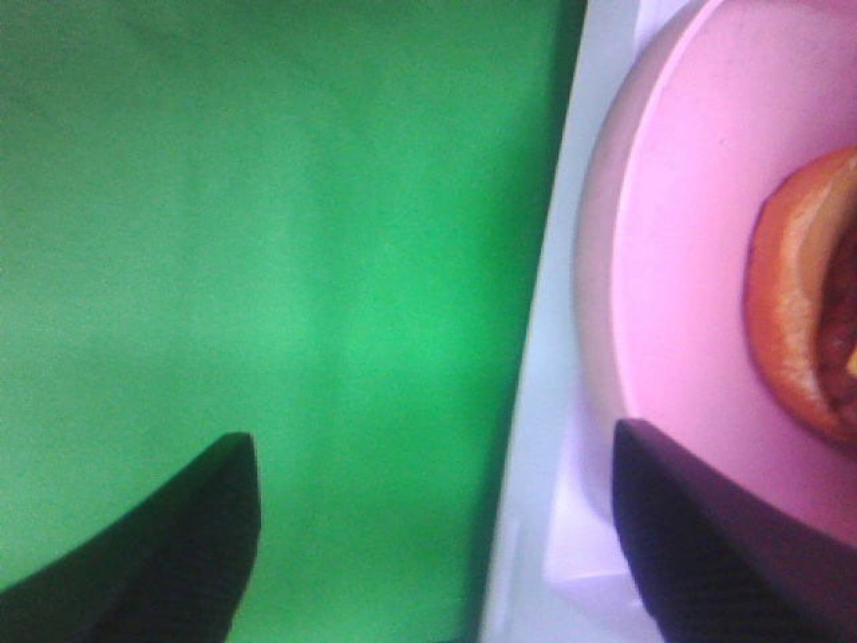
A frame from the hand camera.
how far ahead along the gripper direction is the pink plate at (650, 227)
Estimated 116mm.
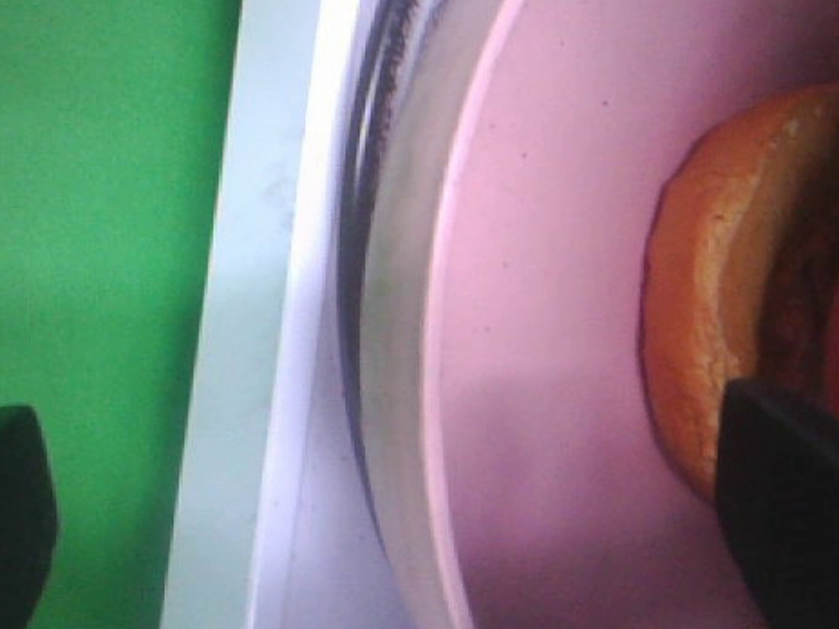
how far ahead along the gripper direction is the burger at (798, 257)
Estimated 84mm.
